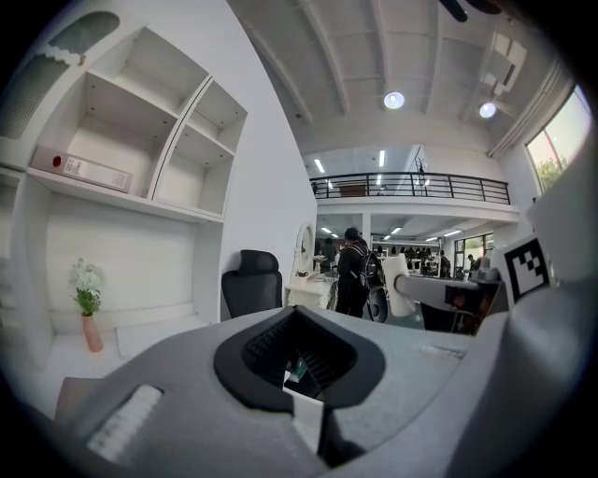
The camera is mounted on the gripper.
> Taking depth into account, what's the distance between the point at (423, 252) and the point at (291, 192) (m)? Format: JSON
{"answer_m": 4.34}
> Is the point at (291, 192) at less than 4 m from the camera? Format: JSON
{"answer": true}
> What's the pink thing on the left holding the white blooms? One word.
Vase
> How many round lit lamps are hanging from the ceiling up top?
There are two round lit lamps.
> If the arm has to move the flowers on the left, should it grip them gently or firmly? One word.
Gently
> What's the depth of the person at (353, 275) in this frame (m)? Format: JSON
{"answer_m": 1.60}
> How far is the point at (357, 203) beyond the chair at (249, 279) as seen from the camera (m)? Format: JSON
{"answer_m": 2.99}
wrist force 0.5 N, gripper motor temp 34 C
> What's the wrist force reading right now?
The wrist force is reading 0.5 N.
